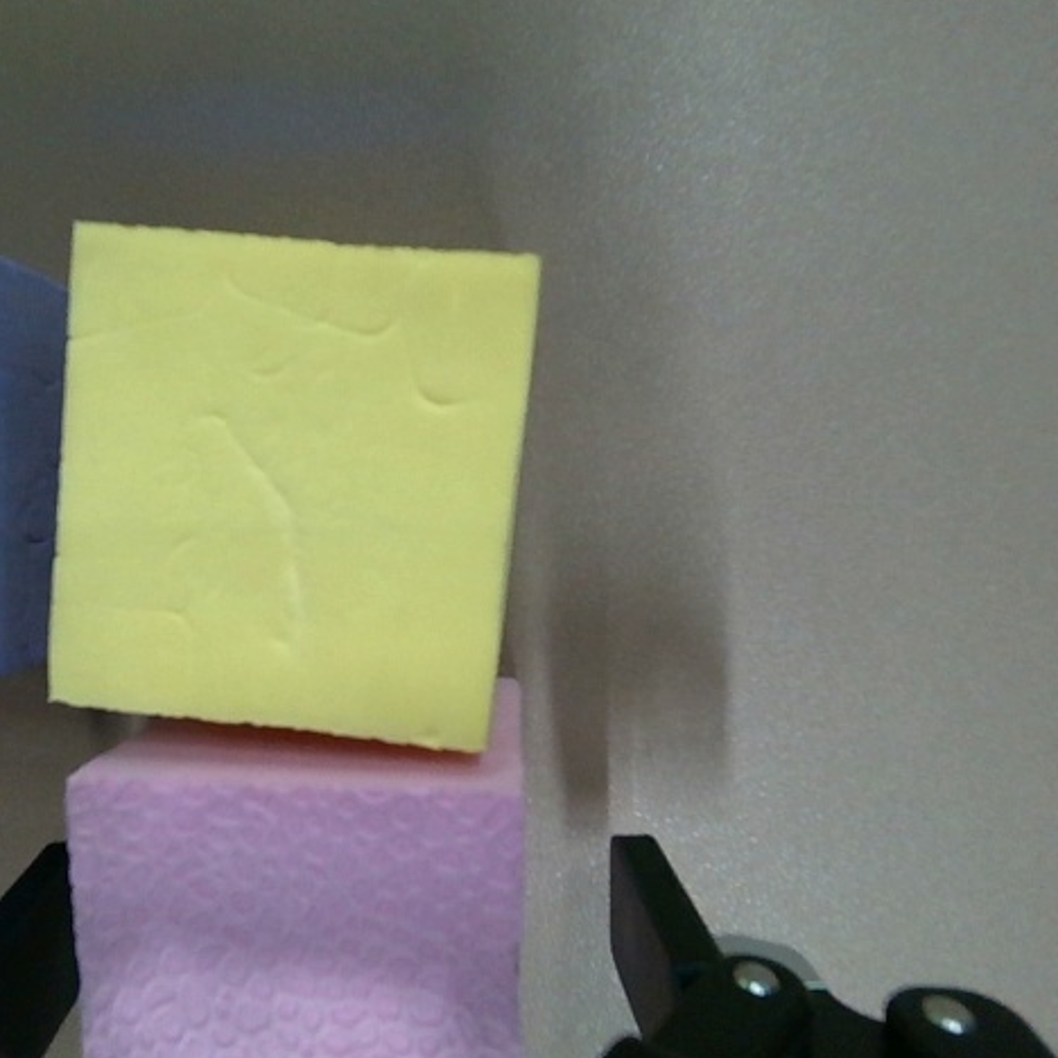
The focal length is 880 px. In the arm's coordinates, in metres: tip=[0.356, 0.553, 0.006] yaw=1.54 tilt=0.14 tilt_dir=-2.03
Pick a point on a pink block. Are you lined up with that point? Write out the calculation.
Pink block: pixel (292, 900)
Going straight down, the gripper lands at: (354, 848)
Offset right in the picture ≈ 0.002 m
Offset up in the picture ≈ 0.014 m (measured in the arm's xy plane; from this camera angle, the point appears below the landing spot)
Picture right, in the arm's axes = (cos(yaw), sin(yaw)) = (cos(1.54), sin(1.54)) = (0.031, 1.000)
Picture up, in the arm's axes = (-sin(yaw), cos(yaw)) = (-1.000, 0.031)
Move = offset right · picture right + offset up · picture up = 0.002 · (0.031, 1.000) + 0.014 · (-1.000, 0.031) = (-0.014, 0.002) m
New position = tip + move = (0.356, 0.553) + (-0.014, 0.002) = (0.342, 0.555) m
Distance to move = √((-0.014)² + 0.002²) = 0.014 m
Lined up (within 0.02 m)? 0.014 < 0.02, so yes
